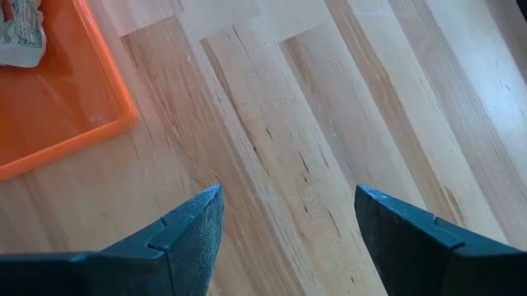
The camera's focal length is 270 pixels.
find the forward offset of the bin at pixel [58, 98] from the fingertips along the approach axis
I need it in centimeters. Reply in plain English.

The fingertips would come level with the bin at pixel [58, 98] after a forward move of 6.4 cm.

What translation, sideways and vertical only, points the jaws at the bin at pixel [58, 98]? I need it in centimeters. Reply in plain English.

The horizontal and vertical correction to target the bin at pixel [58, 98] is 13.7 cm to the left and 2.8 cm up.

